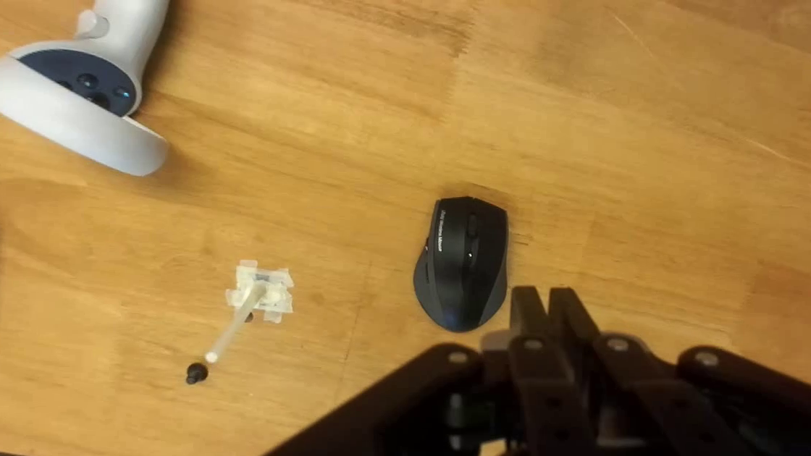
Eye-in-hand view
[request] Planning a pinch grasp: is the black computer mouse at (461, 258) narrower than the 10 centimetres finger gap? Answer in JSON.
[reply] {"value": true}
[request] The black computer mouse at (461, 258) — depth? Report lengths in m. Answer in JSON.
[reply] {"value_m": 0.377}
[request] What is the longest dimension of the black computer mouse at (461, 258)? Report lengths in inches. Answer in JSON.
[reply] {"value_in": 4.0}
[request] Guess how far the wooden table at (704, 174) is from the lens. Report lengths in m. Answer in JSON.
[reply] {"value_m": 0.409}
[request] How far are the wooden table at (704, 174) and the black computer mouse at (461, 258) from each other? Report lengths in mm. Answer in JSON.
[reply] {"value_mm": 202}
